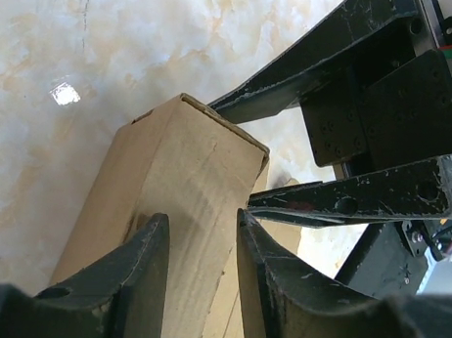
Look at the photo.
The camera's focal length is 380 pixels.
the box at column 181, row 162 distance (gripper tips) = 3 cm.
